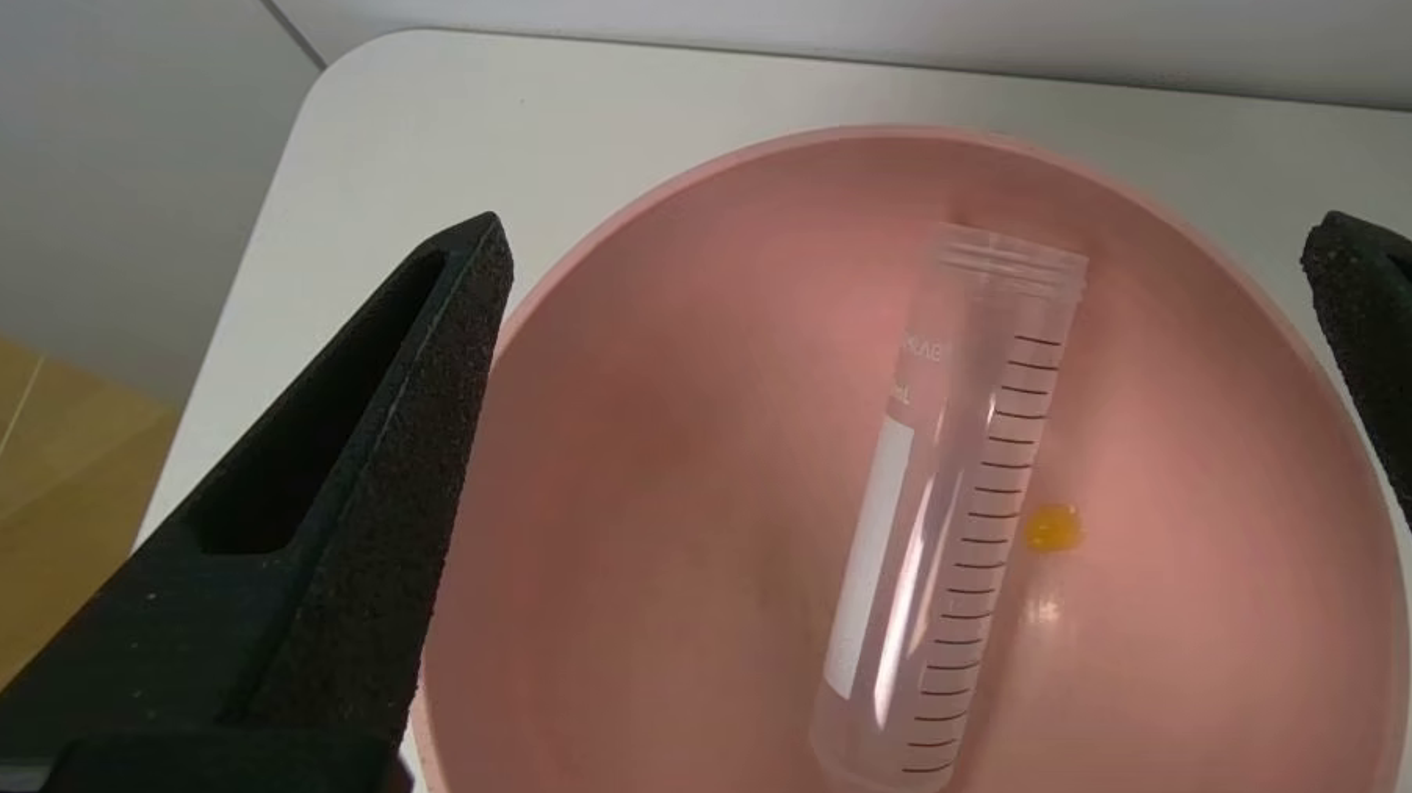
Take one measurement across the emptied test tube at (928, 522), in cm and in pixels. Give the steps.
Actual size ≈ 2.9 cm
Edges: (863, 505), (1013, 545)
Apparent size = √((1013 − 863)² + (545 − 505)²) = 155 px
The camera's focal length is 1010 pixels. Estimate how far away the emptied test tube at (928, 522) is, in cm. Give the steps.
Depth = focal length × actual size / apparent size = 1010 × 2.9 / 155 = 18.9 cm
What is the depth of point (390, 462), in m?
0.09
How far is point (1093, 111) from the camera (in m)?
0.27
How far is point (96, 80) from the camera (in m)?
0.33
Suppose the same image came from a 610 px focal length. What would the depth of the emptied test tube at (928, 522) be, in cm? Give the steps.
Depth = focal length × actual size / apparent size = 610 × 2.9 / 155 = 11.4 cm
